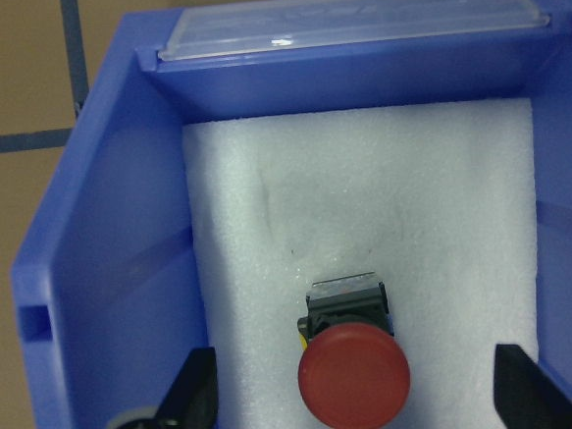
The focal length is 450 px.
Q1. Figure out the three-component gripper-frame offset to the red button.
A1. Right by 0.000 m, down by 0.000 m, back by 0.008 m.

